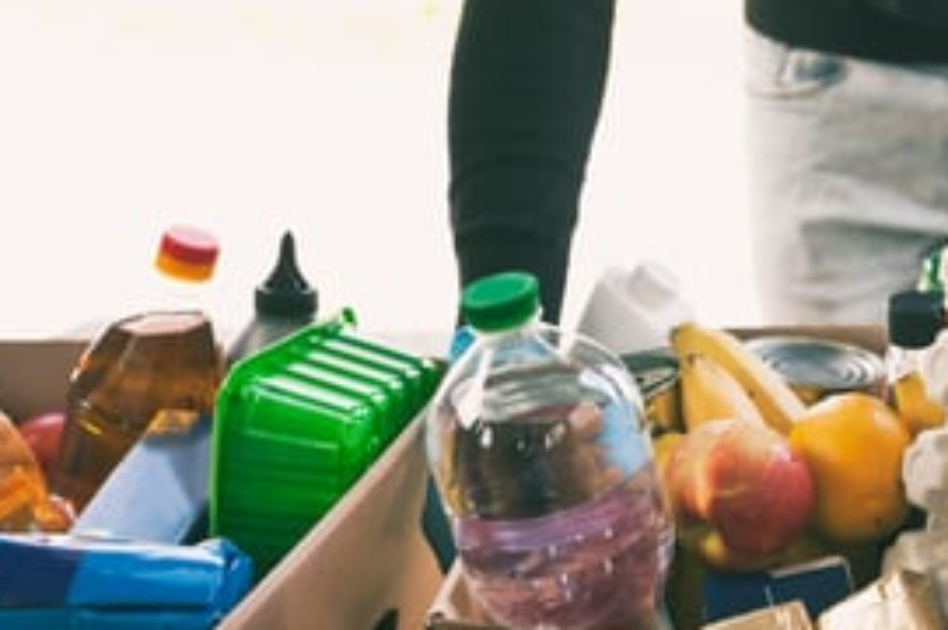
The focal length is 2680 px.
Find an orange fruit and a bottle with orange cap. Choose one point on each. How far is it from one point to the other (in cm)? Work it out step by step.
Orange fruit: pixel (855, 463), depth ≈ 125.5 cm
Bottle with orange cap: pixel (141, 369), depth ≈ 136.4 cm
Offset across the image ≈ 36.3 cm
Depth offset = 136.4 - 125.5 = 10.9 cm
Distance = sqrt(offset across the image^2 + depth offset^2) = sqrt(36.3^2 + 10.9^2) = 37.9 cm
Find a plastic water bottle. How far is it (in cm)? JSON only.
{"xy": [547, 474], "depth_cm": 119.9}
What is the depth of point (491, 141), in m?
1.56
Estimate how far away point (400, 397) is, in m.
1.28
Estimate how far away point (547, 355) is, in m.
1.23
